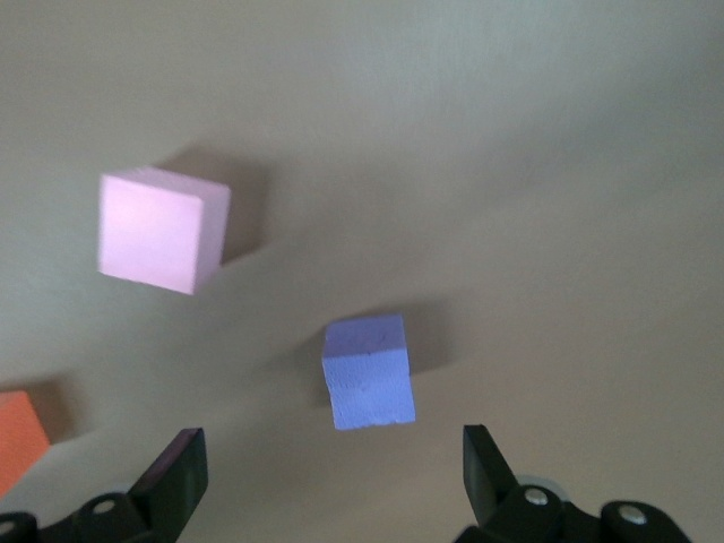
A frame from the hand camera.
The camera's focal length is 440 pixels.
Please give the three-axis offset from the jaws to the orange cube at 24,440. (Unit: cm) Reply in plain English.
Answer: 26.7 centimeters left, 9.9 centimeters down and 18.4 centimeters forward in the hand's frame.
With a tolerance of 4 centimeters, is the gripper pointed at the light-blue cube at 365,362? Answer yes or no.
Answer: Yes.
how much the gripper must go left-right, up-down and front-back for touching the pink block? (Unit: cm) Reply in plain English.
Answer: 11.3 centimeters left, 8.1 centimeters up and 11.5 centimeters forward to reach the pink block.
Approach-axis distance from fingertips to the light-blue cube at 365,362, please. (Unit: cm) Reply in plain English.
Answer: 13.4 centimeters or so.
